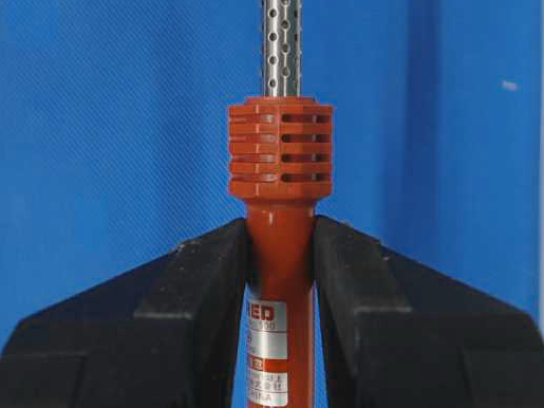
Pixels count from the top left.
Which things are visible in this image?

A tool with a red handle and a perforated metal shaft, a pair of dark gripper fingers, and a blue surface are visible.

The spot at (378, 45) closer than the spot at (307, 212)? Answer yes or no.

no

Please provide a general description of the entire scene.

Two dark gripper fingers extend from the lower part of the image and meet around the handle of a tool. The tool has an orange-red handle with a ribbed section and a perforated metal shaft pointing upward. Behind it is a plain blue surface.

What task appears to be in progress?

The gripper appears to be grasping or holding a handled tool.

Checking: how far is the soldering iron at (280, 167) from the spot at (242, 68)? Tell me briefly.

roughly 8.7 centimetres

